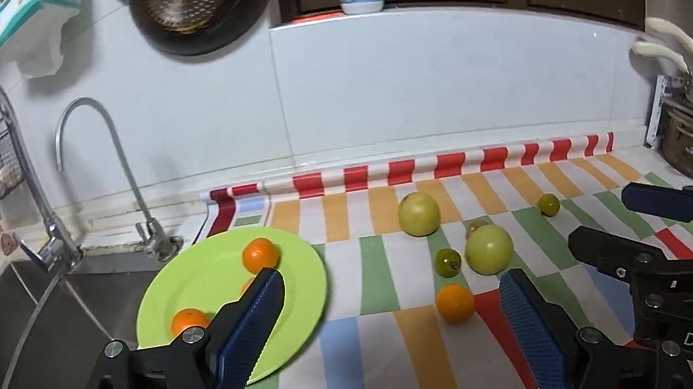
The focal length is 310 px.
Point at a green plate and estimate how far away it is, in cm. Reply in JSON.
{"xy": [206, 277], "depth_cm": 30.9}
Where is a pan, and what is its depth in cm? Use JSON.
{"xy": [195, 3], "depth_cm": 27.5}
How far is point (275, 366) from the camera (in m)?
0.204
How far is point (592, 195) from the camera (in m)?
0.396
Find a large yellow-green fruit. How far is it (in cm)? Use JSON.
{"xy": [419, 212], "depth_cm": 34.5}
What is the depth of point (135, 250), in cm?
38.2
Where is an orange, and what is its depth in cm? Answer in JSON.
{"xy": [453, 302], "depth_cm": 24.5}
